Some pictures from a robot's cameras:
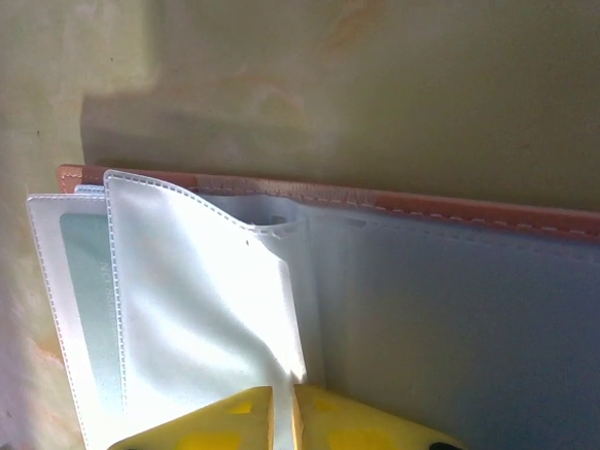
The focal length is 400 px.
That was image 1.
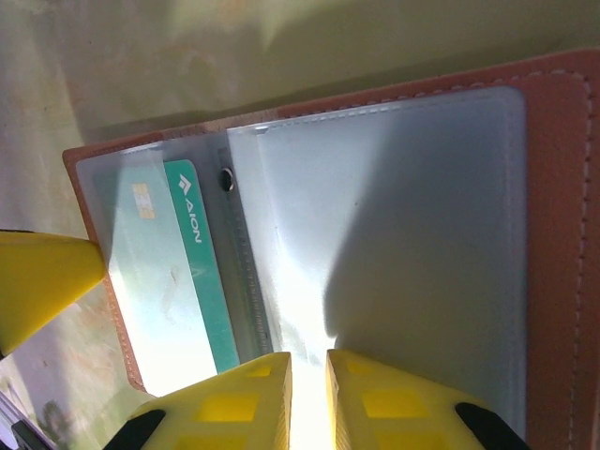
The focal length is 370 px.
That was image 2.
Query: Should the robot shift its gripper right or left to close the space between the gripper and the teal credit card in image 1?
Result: left
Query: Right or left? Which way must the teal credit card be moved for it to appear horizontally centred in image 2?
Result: right
